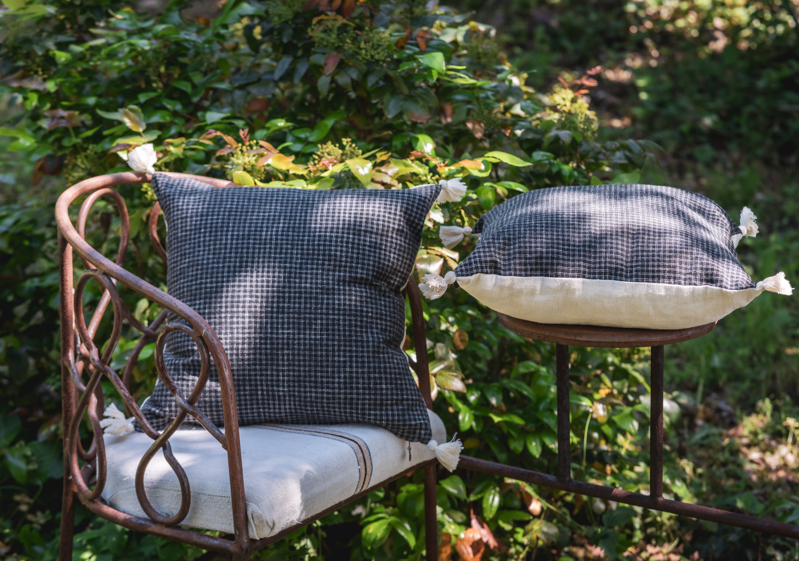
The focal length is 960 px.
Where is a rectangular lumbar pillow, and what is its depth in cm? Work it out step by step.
Pixel: (608, 258)
Edge pixels: (426, 278), (784, 274)
Size in pixels = √((784 − 426)² + (278 − 274)²) = 358 px
Physical size ≈ 53.2 cm
Depth = focal length × physical size ÷ size in pixels = 960 × 53.2 ÷ 358 = 142.7 cm
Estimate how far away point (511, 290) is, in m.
1.441
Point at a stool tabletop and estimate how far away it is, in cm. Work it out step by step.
Pixel: (601, 334)
Edge pixels: (499, 322), (712, 330)
Size in pixels = √((712 − 499)² + (330 − 322)²) = 213 px
Physical size ≈ 31.7 cm
Depth = focal length × physical size ÷ size in pixels = 960 × 31.7 ÷ 213 = 142.9 cm
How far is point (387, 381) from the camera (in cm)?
152.1
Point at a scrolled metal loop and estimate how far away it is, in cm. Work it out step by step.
Pixel: (176, 425)
Edge pixels: (163, 522), (188, 327)
Size in pixels = √((188 − 163)² + (522 − 327)²) = 197 px
Physical size ≈ 27.7 cm
Depth = focal length × physical size ÷ size in pixels = 960 × 27.7 ÷ 197 = 135.0 cm
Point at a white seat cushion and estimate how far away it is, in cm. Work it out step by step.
Pixel: (268, 470)
Edge pixels: (104, 487), (433, 456)
Size in pixels = √((433 − 104)² + (487 − 456)²) = 330 px
Physical size ≈ 48.8 cm
Depth = focal length × physical size ÷ size in pixels = 960 × 48.8 ÷ 330 = 142.0 cm
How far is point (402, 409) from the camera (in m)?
1.532
